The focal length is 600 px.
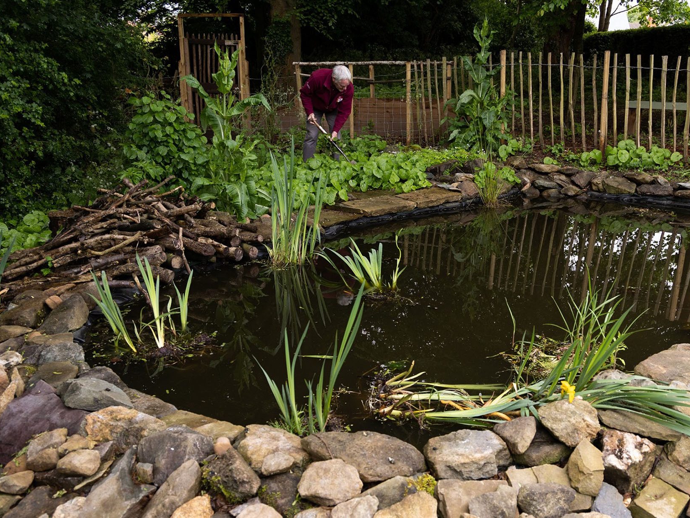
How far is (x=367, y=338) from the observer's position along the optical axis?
12.7 feet

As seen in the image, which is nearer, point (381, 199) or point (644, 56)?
point (381, 199)

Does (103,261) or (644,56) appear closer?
(103,261)

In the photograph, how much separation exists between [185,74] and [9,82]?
12.7ft

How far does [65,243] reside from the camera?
500 cm

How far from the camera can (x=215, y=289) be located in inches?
193

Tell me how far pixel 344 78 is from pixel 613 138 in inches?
181

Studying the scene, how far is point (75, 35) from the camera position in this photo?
6335 millimetres

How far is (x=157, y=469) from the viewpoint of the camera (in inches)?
93.4

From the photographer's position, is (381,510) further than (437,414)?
No

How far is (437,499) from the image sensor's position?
88.8 inches

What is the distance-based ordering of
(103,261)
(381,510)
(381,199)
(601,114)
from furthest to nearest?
(601,114)
(381,199)
(103,261)
(381,510)

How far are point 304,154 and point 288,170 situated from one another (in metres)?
1.49

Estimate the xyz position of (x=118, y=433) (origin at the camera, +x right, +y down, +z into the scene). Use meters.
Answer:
(-0.96, 0.74, 2.59)

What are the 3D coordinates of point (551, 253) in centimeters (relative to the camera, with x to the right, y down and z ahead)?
(199, -6, 567)

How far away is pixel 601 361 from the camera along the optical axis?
2.65 metres

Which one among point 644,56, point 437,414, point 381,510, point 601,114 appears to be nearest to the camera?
point 381,510

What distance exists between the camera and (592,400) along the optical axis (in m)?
2.64

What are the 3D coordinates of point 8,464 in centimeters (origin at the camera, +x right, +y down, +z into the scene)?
(-134, 82, 246)

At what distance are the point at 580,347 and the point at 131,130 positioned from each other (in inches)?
186

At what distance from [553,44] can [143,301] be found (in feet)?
36.5

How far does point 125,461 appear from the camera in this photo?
2416mm

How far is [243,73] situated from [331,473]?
7894 millimetres
